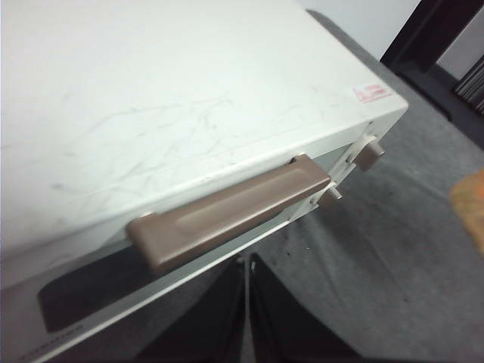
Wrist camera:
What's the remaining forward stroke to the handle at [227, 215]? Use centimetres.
5.5
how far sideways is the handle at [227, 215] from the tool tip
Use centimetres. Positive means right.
-1.1
